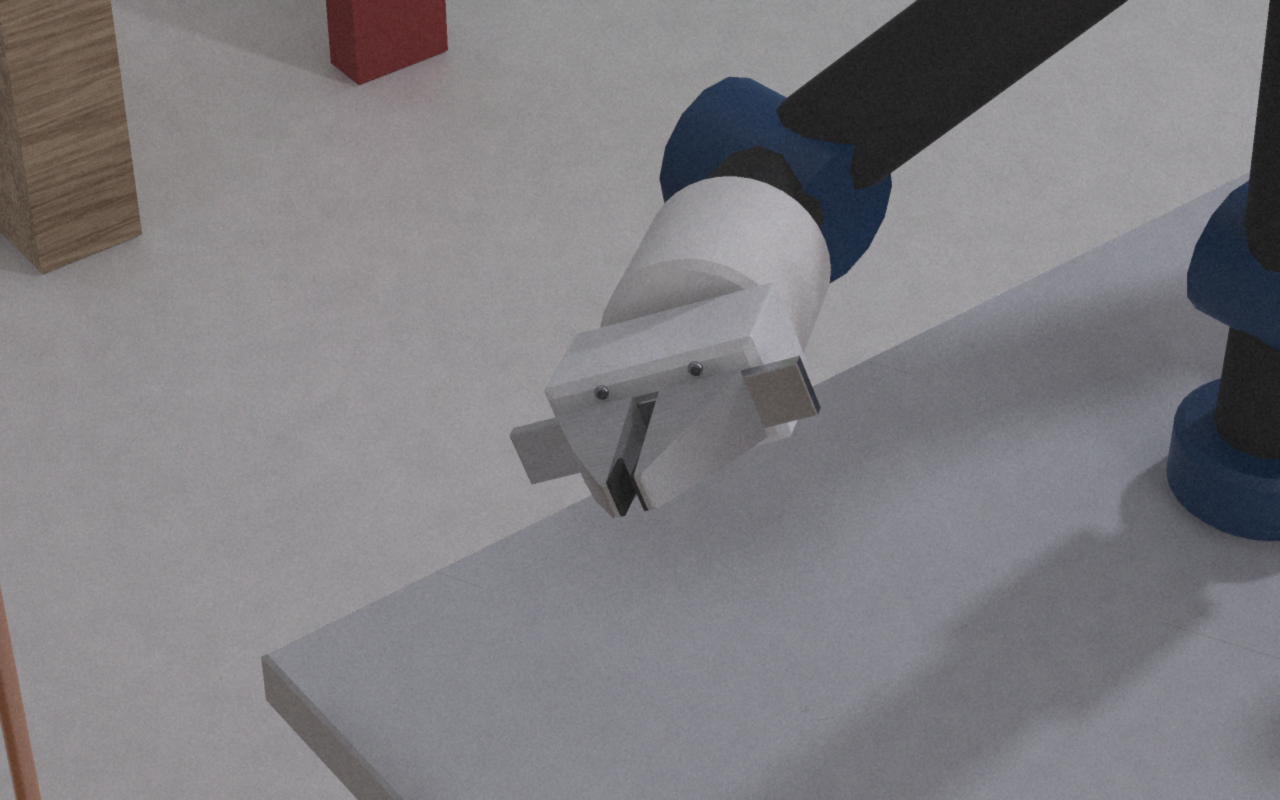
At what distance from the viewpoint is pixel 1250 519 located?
1.199 metres

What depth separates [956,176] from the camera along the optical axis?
2910 mm

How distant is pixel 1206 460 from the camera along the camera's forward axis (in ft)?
3.934

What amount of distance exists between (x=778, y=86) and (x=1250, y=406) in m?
1.892

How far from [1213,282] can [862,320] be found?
61.41 inches

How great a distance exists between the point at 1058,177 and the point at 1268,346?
1.766m

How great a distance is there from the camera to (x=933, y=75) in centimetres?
103.9

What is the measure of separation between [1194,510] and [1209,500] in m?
0.012

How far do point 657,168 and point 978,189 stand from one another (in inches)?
13.10

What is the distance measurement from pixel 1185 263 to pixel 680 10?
1.850m

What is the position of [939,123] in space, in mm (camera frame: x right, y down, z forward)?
(112, -104, 1053)

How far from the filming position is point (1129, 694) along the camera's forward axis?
1137 mm

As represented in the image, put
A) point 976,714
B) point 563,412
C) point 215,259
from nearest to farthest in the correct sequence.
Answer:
1. point 563,412
2. point 976,714
3. point 215,259

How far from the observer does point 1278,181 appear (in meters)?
1.110

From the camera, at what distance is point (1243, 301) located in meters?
1.151

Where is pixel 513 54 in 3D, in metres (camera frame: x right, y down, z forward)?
(-0.139, -0.381, 3.092)

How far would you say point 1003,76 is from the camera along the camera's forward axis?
104.3 cm

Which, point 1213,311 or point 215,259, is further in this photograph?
point 215,259

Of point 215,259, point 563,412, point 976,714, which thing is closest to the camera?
point 563,412

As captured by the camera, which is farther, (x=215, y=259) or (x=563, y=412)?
(x=215, y=259)

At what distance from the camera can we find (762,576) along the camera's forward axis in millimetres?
1191

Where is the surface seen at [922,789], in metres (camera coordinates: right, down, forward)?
(0.110, 0.152, 1.096)
